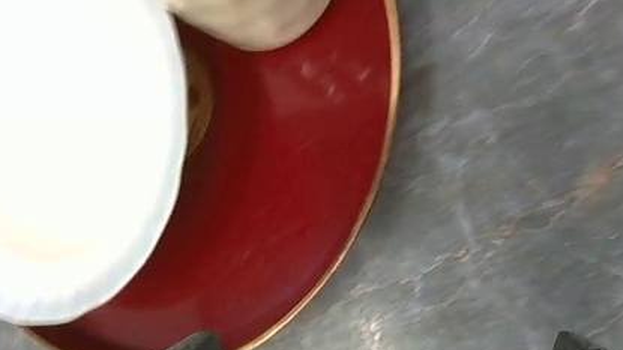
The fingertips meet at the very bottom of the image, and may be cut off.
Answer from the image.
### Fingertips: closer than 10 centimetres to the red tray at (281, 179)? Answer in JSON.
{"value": false}

